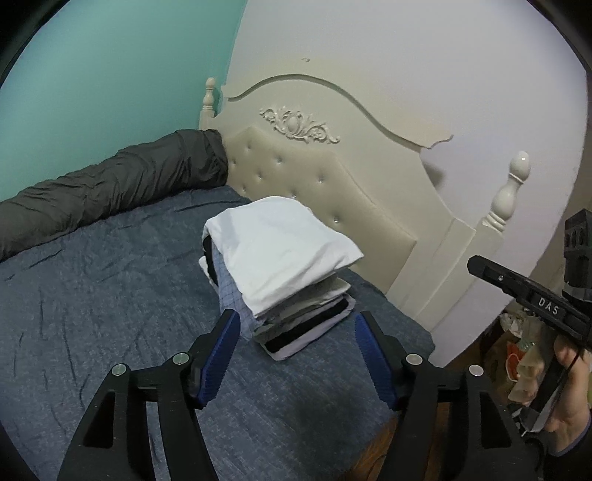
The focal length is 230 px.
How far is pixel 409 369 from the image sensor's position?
7.6 cm

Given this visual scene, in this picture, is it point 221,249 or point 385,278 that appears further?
point 385,278

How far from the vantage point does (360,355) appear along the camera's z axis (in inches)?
21.13

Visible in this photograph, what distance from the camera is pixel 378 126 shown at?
1.822 feet

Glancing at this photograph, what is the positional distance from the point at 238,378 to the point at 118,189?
90.6cm

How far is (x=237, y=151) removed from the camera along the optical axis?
0.977 meters

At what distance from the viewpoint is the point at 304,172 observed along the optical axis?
783 mm

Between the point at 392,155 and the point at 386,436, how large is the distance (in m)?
1.187

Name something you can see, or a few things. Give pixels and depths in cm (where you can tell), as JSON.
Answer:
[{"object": "bed", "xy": [96, 296]}, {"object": "headboard", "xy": [333, 185], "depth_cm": 72.5}]

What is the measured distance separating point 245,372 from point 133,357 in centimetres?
29.4

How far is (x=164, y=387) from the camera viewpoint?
0.065m

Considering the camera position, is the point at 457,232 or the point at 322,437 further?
the point at 457,232

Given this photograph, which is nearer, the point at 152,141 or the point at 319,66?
the point at 319,66

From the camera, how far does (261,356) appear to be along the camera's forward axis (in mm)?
515

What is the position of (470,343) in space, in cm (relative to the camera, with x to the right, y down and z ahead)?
(66.0, 34.3, 63.4)

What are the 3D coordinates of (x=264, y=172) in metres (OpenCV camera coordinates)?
(-0.134, -0.335, 0.910)

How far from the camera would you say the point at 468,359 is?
114.8cm

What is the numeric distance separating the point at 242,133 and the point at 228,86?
30.2cm
